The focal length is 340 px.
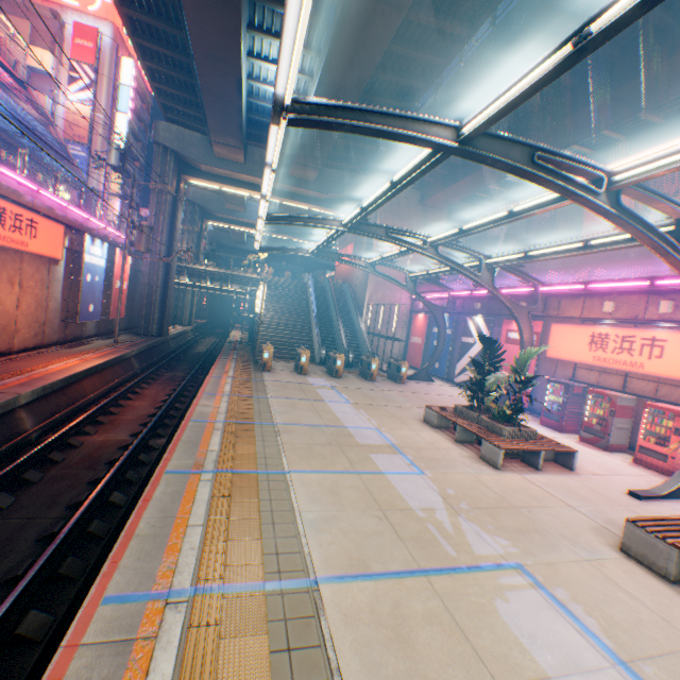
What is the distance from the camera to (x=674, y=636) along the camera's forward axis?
423 centimetres

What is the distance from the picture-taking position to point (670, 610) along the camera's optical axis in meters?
4.69

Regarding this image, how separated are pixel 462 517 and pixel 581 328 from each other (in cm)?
1179

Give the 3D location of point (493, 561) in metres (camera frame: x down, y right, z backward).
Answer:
(3.38, 2.34, -5.19)

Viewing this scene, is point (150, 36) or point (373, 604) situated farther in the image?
point (150, 36)

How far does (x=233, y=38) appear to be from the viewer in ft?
45.0

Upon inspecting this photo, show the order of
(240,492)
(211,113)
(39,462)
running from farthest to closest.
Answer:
(211,113), (39,462), (240,492)

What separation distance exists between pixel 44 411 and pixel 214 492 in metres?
8.37

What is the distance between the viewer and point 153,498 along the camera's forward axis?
5.61 m

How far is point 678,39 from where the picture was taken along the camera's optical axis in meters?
11.7

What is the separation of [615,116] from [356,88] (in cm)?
1156

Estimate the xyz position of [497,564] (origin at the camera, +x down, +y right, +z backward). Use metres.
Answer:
(3.39, 2.38, -5.13)

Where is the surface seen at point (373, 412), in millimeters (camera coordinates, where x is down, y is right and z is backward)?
(2741, 1260, -12805)

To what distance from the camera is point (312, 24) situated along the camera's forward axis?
14.0 metres

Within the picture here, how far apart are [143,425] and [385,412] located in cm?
860

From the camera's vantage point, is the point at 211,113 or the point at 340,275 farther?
the point at 340,275

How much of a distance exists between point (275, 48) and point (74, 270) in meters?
14.6

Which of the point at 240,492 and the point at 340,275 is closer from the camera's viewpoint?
the point at 240,492

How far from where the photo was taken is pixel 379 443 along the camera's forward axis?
9602 mm

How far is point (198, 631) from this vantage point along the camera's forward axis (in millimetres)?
3451

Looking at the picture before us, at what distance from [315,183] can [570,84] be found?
17.2m

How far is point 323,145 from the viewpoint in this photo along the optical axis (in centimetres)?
2119

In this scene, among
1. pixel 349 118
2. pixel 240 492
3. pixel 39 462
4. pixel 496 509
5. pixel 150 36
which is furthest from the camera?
pixel 150 36
